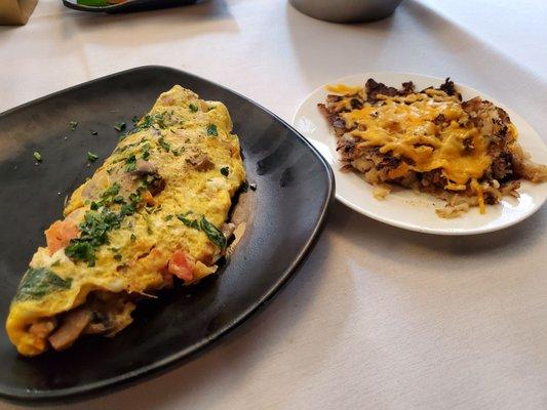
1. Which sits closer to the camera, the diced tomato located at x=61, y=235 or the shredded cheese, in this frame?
The diced tomato.
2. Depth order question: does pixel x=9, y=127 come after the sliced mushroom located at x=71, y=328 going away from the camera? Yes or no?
Yes.
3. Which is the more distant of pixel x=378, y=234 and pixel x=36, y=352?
Pixel x=378, y=234.
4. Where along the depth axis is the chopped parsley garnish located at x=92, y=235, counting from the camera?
14.8 inches.
